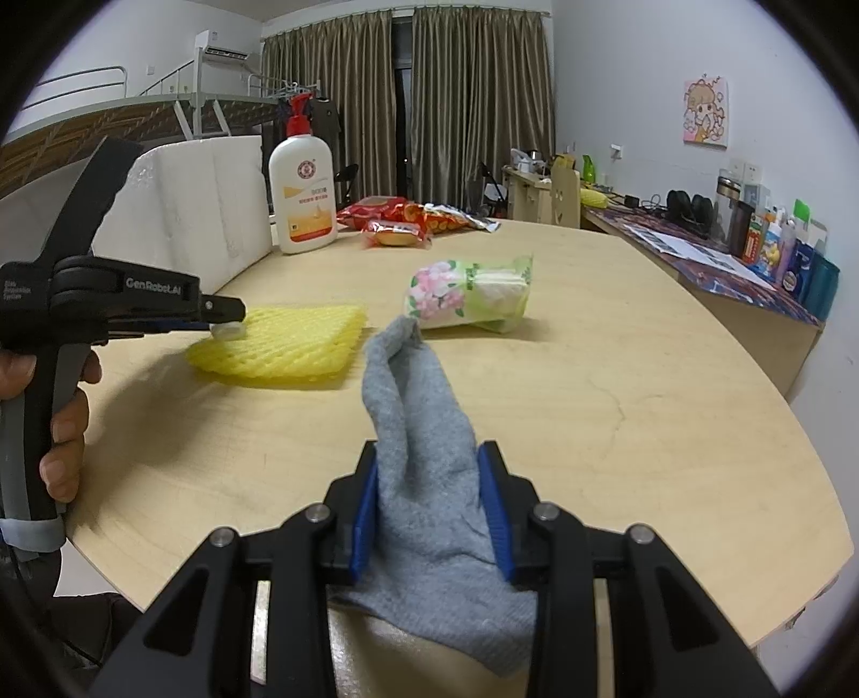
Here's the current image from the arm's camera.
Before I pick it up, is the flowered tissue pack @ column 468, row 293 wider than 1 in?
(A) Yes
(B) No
A
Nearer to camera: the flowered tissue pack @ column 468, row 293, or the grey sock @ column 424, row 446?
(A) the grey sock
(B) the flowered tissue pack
A
